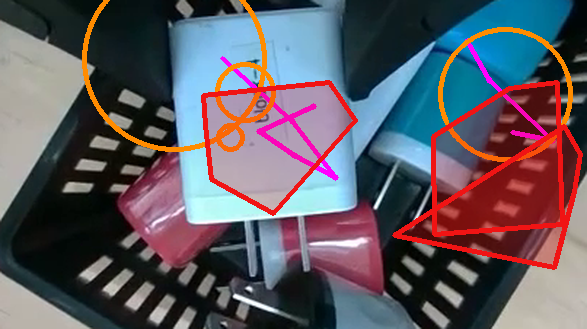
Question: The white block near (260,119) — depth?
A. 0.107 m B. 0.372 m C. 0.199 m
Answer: A.

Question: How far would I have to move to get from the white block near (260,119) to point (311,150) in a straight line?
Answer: 0.013 m

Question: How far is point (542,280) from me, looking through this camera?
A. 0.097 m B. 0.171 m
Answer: B.

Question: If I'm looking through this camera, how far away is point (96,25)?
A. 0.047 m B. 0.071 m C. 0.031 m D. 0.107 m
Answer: B.

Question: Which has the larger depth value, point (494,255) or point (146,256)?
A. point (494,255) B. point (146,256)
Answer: B.

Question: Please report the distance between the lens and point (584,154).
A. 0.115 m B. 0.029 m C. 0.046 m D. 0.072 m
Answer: A.

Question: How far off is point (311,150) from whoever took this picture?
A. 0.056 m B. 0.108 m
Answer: B.

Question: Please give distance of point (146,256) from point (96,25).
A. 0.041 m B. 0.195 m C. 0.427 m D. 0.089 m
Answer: D.

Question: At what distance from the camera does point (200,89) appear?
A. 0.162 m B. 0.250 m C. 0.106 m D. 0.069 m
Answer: C.

